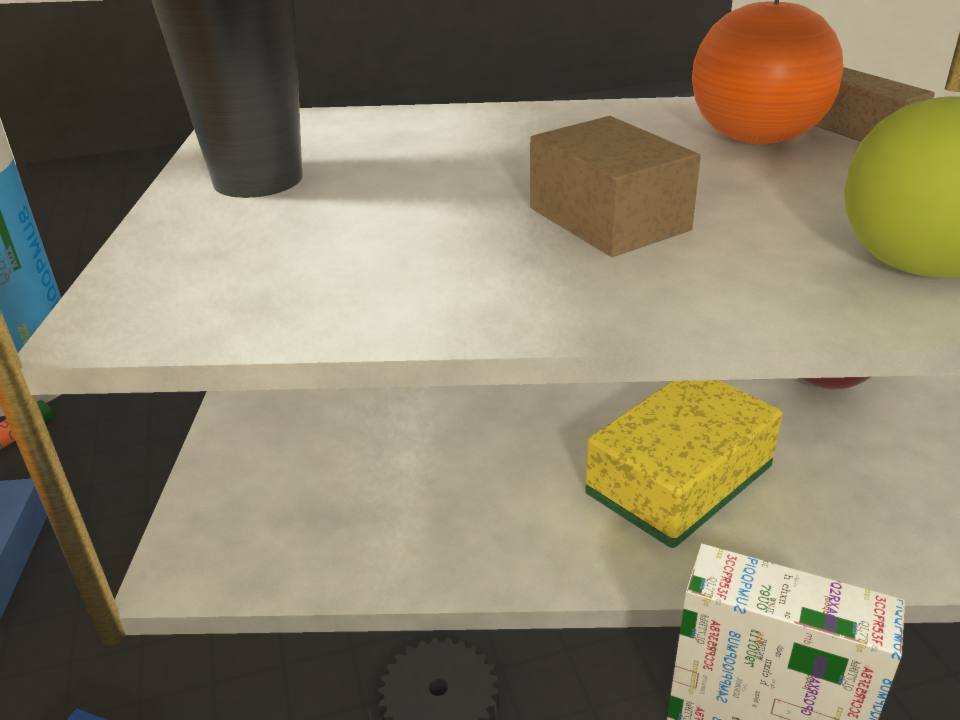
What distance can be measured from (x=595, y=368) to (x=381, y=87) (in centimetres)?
78.0

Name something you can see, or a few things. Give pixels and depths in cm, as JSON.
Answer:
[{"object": "box", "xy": [613, 184], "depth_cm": 38.7}]

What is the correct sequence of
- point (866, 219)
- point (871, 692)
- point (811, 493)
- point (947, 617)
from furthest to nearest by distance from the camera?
point (811, 493) > point (947, 617) > point (866, 219) > point (871, 692)

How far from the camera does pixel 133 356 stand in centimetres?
35.0

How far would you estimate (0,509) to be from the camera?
47.4cm

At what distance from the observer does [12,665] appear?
42.2 centimetres

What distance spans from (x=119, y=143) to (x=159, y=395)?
1.651ft

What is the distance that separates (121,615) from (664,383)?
345 millimetres

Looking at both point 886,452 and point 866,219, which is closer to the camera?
point 866,219

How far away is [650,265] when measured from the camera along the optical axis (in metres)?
0.399

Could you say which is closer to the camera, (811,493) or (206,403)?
(811,493)

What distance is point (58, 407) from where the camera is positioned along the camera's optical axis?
1.946ft

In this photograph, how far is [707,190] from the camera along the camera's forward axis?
1.525 feet

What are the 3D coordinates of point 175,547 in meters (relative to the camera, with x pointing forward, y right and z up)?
(0.466, -0.161, -0.099)

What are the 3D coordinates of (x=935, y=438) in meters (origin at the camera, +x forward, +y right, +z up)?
(0.519, 0.268, -0.046)

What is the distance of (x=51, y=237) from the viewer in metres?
0.811

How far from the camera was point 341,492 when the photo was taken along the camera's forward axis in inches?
19.56

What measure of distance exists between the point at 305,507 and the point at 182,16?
0.844ft
